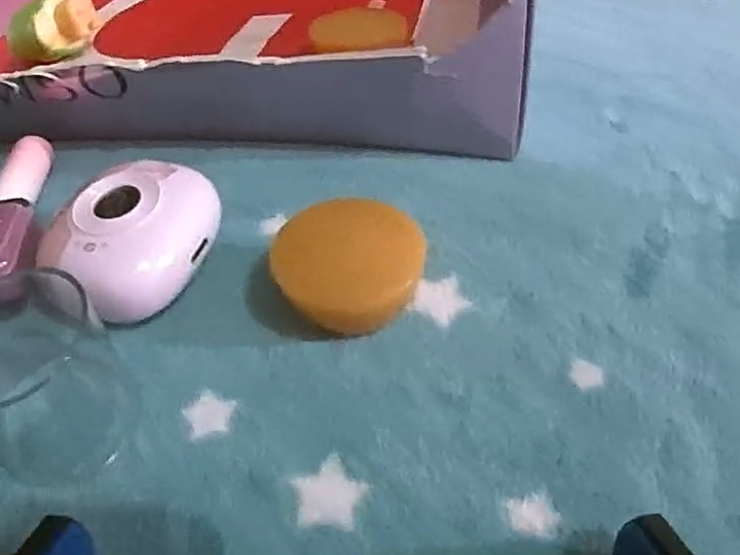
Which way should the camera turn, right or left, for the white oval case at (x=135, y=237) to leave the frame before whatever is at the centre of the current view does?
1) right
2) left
1) right

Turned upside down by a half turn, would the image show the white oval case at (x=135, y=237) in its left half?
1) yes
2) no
2) no

